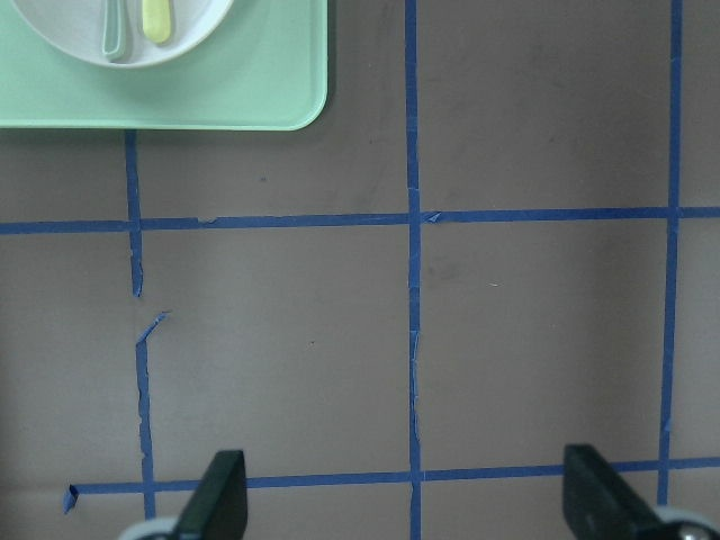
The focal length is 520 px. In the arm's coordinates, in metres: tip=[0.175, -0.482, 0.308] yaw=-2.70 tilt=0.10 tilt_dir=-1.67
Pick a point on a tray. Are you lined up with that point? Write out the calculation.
Tray: pixel (255, 75)
Spot straight below the gripper: (362, 328)
Offset right in the image: about -0.086 m
Offset up in the image: about 0.223 m
Image right, in the arm's axes = (cos(yaw), sin(yaw)) = (cos(-2.70), sin(-2.70)) = (-0.904, -0.427)
Image up, in the arm's axes = (-sin(yaw), cos(yaw)) = (0.427, -0.904)
Move = offset right * image right + offset up * image up = -0.086 * (-0.904, -0.427) + 0.223 * (0.427, -0.904) = (0.173, -0.165) m
Target = tip + move = (0.175, -0.482) + (0.173, -0.165) = (0.348, -0.647) m
Distance to move = sqrt(0.173^2 + (-0.165)^2) = 0.239 m
Lined up (within 0.02 m)? 0.239 >= 0.02, so no
